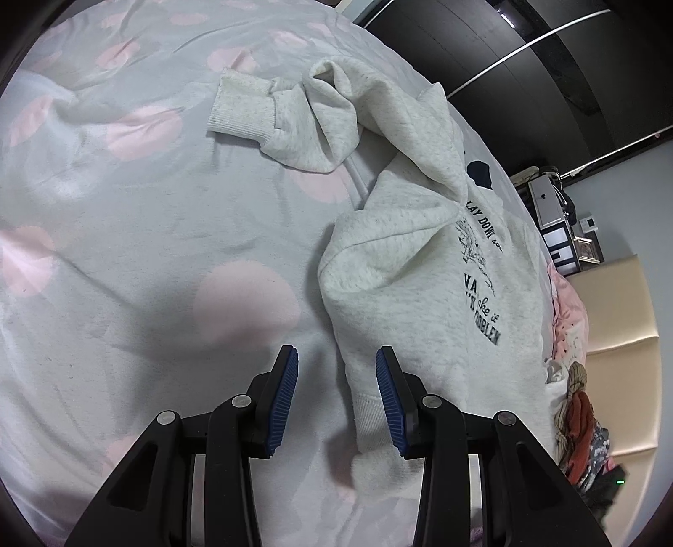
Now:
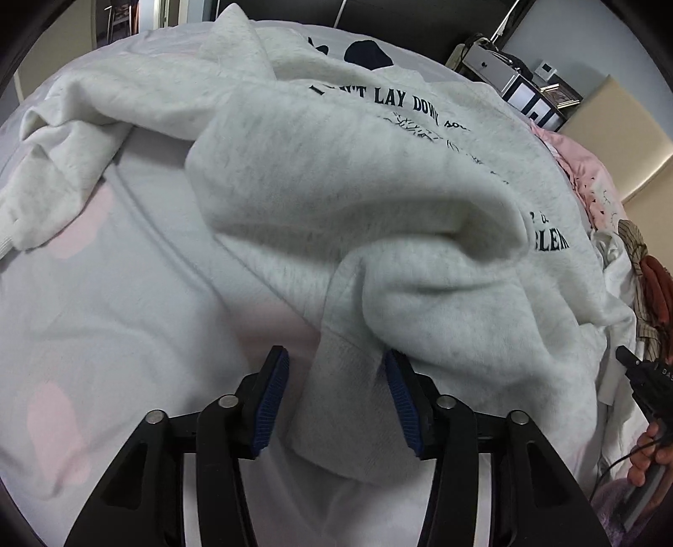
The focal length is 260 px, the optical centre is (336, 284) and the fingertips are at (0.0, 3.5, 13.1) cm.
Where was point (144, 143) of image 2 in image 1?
[373, 155]
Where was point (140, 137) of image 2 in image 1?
[368, 148]
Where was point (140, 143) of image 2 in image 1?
[368, 152]
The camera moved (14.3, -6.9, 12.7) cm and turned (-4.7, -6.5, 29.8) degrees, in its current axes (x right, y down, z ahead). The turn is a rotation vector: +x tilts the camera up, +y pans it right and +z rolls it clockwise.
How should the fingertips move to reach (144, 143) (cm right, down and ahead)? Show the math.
Match in image 1: (373, 155)
Lens distortion: too large to triangulate
Estimated depth ~ 13.7 cm
Right of the camera ~ -14.8 cm
Down from the camera ~ -10.9 cm
From the fingertips = (right, down, depth) - fingertips = (-14.8, -10.9, 13.7) - (0.0, 3.5, 13.1) = (-14.8, -14.4, 0.6) cm
If I closed now, would that point be between the fingertips? no
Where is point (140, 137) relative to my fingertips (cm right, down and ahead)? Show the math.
Match in image 1: (368, 148)
Lens distortion: too large to triangulate
Estimated depth ~ 13.8 cm
Right of the camera ~ -15.7 cm
Down from the camera ~ -11.8 cm
From the fingertips = (right, down, depth) - fingertips = (-15.7, -11.8, 13.8) - (0.0, 3.5, 13.1) = (-15.7, -15.3, 0.7) cm
If I closed now, would that point be between the fingertips? no
